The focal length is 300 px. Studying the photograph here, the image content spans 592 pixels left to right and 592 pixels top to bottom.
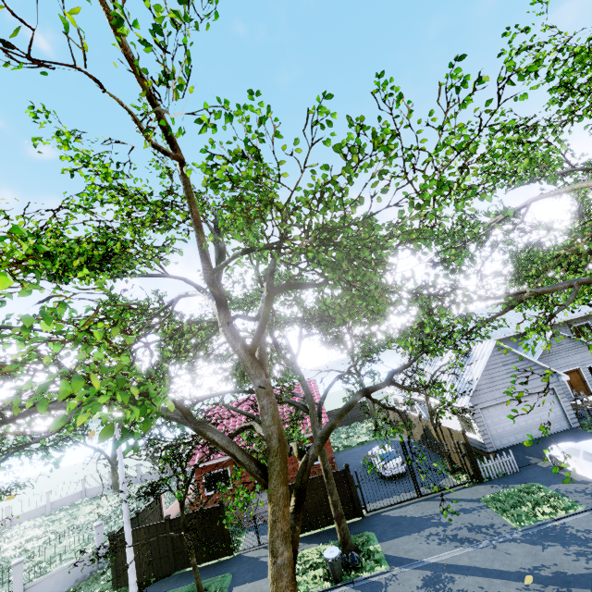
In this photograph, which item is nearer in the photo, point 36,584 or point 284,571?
point 284,571

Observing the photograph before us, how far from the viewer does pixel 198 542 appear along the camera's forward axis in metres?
15.4

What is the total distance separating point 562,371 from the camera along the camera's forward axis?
23.7m

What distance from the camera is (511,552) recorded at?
10805mm

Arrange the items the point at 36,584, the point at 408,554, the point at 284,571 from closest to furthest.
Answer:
1. the point at 284,571
2. the point at 408,554
3. the point at 36,584

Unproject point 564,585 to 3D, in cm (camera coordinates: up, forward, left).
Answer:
(-879, 897, -814)

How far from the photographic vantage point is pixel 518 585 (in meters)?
9.42

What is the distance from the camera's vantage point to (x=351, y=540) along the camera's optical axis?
13117 millimetres

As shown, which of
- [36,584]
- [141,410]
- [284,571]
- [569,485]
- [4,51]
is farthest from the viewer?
[36,584]

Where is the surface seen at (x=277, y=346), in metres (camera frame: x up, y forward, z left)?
(-2.78, 16.34, 1.05)

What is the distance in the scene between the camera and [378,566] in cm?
1192

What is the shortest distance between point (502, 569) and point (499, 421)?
1010cm

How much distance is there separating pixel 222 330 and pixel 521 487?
17.0 m

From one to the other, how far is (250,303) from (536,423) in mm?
19070

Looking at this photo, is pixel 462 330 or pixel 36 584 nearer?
pixel 462 330

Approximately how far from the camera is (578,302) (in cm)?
841

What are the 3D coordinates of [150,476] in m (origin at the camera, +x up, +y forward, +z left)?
(-22.89, 37.47, 18.44)

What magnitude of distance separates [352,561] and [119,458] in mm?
10996

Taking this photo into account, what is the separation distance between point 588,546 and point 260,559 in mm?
13211

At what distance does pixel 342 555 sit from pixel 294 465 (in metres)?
9.12

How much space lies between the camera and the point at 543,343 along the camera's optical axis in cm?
2430

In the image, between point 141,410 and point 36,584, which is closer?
point 141,410

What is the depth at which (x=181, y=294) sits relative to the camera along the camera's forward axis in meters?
10.8
